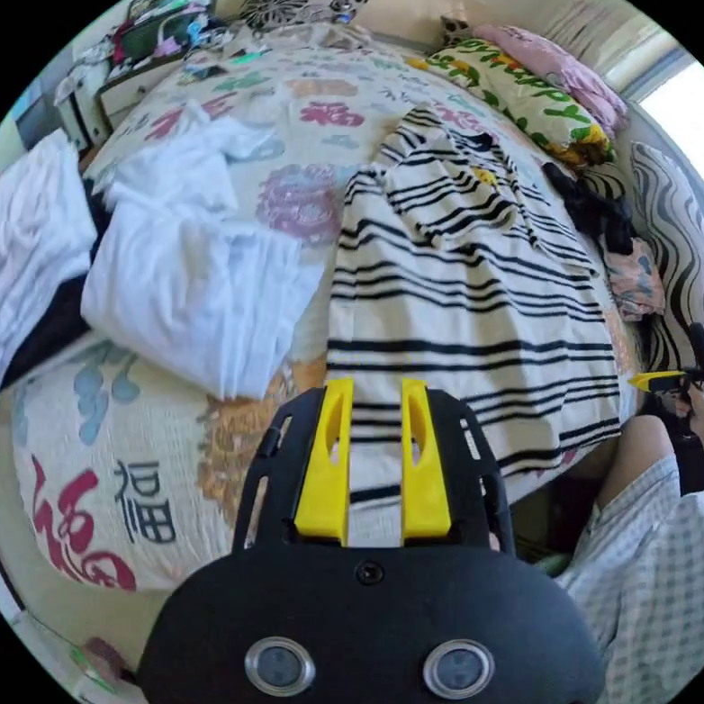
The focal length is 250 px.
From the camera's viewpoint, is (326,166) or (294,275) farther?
(326,166)

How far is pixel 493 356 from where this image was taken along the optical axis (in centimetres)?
23.9

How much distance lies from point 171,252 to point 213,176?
0.130 meters

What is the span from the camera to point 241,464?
0.598 feet

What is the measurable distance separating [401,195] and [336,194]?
0.078 m

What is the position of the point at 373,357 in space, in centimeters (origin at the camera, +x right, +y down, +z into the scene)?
(1.8, 0.5, 22.1)

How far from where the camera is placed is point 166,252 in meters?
0.147

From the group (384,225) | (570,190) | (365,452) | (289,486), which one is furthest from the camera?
(570,190)

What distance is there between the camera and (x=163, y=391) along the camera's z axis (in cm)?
18.7

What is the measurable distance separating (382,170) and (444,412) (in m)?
0.302

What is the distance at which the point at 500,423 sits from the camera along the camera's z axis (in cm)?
22.9

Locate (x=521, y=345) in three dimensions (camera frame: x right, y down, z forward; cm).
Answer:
(18.5, -1.1, 23.7)

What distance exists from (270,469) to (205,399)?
0.153 metres

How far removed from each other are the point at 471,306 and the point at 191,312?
0.260 metres

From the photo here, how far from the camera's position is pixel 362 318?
0.230m

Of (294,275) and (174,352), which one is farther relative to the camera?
(294,275)

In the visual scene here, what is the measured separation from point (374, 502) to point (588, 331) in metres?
0.434

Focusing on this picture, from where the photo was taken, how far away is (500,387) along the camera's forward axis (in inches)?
9.19

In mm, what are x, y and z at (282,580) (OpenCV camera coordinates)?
(-17, 49, 40)

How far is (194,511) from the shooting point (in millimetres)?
159

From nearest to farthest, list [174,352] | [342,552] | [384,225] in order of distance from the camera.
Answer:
1. [342,552]
2. [174,352]
3. [384,225]

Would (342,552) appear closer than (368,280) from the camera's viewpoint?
Yes

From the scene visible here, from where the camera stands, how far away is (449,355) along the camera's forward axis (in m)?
0.233
